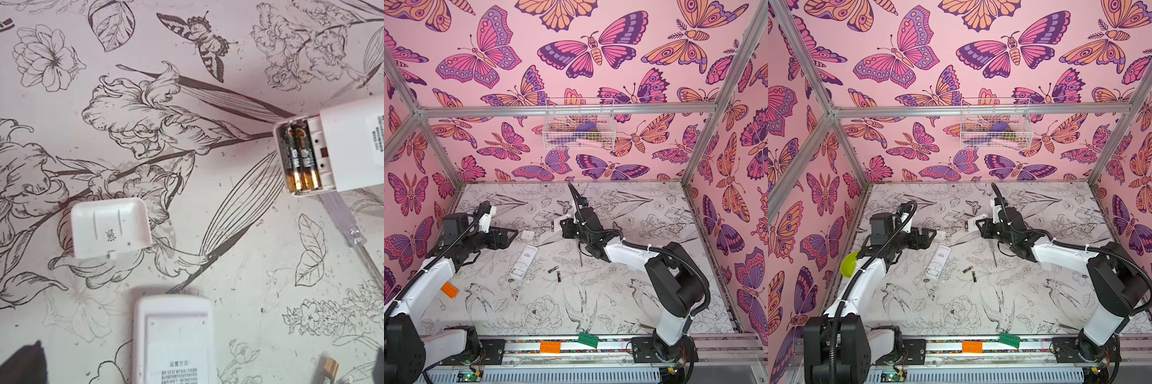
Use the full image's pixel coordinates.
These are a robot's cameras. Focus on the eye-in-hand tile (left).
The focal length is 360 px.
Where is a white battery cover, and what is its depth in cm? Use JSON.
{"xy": [109, 228], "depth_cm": 26.4}
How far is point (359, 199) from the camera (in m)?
0.387
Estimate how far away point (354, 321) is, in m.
0.319
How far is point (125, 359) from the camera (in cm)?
23.6
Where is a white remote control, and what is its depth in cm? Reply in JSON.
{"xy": [380, 134], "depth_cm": 22.4}
